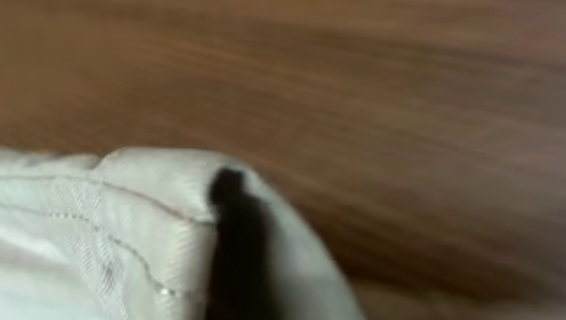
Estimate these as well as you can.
how far past the point at (493,112) is the point at (65,233), depth-wise
Answer:
Depth difference is 4.3 centimetres.
how far past the point at (469,158) is the point at (86,88), depth-wise
Answer:
Depth difference is 7.6 centimetres.
how far past the point at (556,23) is the point at (53,76), depth-wise
Answer:
Depth difference is 9.4 centimetres.
